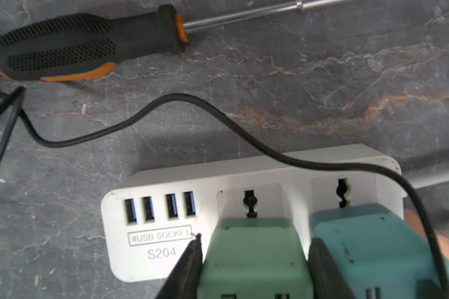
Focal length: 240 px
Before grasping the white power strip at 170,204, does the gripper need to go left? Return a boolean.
true
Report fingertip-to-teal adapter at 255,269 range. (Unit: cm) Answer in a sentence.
The straight-line distance between the gripper tips and the teal adapter at 255,269 is 1.7 cm.
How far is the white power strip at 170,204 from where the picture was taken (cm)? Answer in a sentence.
The distance from the camera to the white power strip at 170,204 comes out to 12.6 cm.
